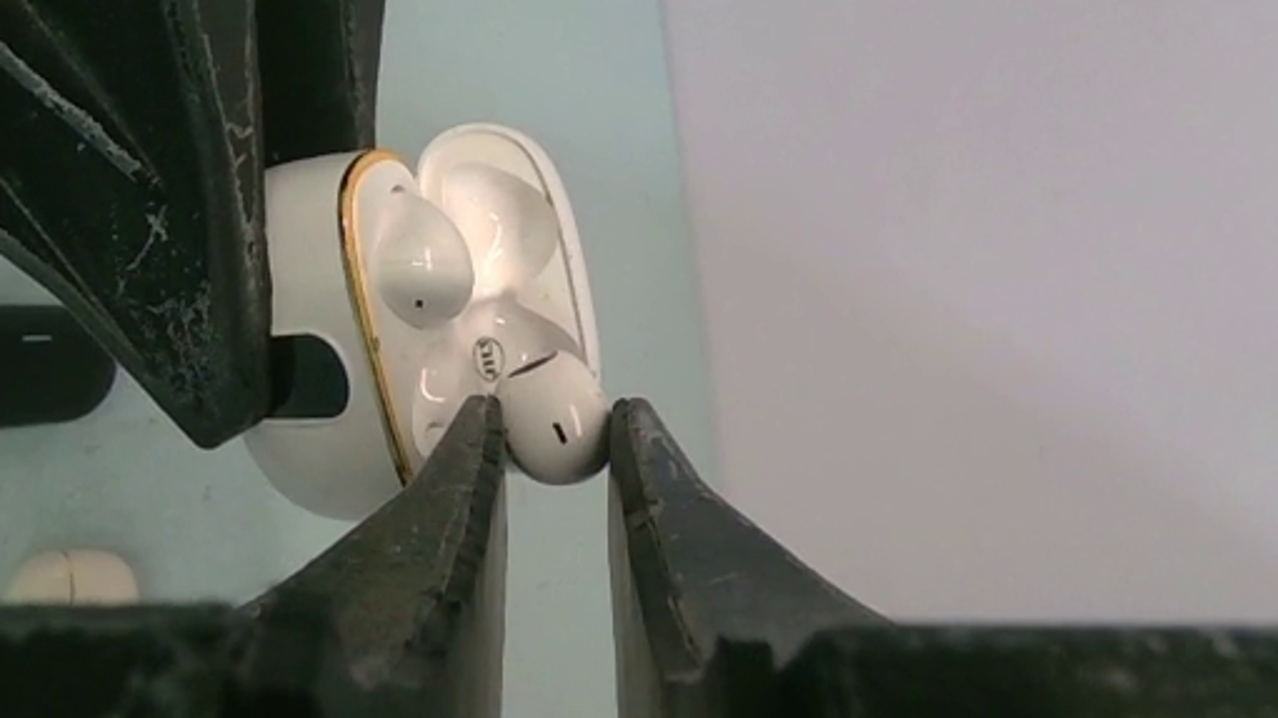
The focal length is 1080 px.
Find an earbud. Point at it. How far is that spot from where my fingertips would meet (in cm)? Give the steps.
Where the fingertips would meet: pixel (556, 416), depth ≈ 14.9 cm
Earbud: pixel (556, 411), depth ≈ 14.0 cm
Ahead = object depth - fingertip depth = 14.0 - 14.9 = -0.9 cm
Right of the fingertips ≈ 0.0 cm
Down from the fingertips ≈ -0.2 cm
Distance = sqrt(ahead^2 + right^2 + down^2) = sqrt((-0.9)^2 + 0.0^2 + (-0.2)^2) = 0.9 cm
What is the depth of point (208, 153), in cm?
12.9
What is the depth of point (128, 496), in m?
0.388
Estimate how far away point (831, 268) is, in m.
0.760
